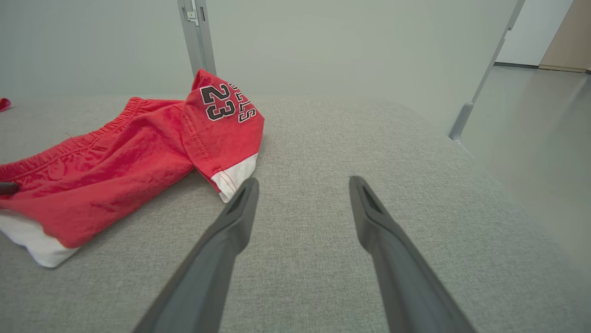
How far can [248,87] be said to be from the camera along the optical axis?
783 mm

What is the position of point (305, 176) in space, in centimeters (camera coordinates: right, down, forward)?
(1.2, 1.3, 26.1)

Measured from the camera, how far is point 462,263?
0.636ft

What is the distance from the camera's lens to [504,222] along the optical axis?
23.3cm

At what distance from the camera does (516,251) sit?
206 millimetres

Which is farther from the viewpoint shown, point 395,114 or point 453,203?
point 395,114

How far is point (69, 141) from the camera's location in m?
0.235

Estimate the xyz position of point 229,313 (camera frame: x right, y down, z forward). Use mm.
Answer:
(-46, 105, 159)

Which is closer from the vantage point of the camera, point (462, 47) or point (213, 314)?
point (213, 314)

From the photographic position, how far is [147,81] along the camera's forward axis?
733 mm

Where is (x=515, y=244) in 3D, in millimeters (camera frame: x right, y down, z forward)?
(215, 77, 213)

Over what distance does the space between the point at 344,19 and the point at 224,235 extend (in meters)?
0.785

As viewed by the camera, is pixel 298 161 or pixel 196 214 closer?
pixel 196 214

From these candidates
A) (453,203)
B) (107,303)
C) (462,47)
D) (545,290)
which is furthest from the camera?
(462,47)

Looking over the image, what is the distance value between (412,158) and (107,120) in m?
0.448

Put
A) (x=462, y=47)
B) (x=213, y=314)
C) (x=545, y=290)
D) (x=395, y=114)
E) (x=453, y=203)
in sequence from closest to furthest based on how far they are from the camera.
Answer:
(x=213, y=314), (x=545, y=290), (x=453, y=203), (x=395, y=114), (x=462, y=47)

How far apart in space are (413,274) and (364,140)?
28.7 cm

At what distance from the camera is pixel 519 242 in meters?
0.216

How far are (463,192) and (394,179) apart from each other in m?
0.081

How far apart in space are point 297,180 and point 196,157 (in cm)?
10.7

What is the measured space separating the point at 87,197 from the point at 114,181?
23mm

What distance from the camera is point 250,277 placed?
0.577 feet

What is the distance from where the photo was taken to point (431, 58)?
770 millimetres
